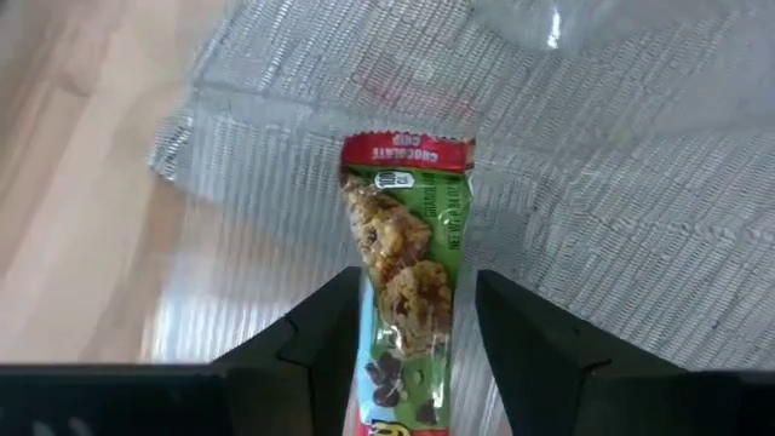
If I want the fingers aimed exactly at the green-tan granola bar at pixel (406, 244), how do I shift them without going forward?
Left: 0.2 inches / up: 0.8 inches.
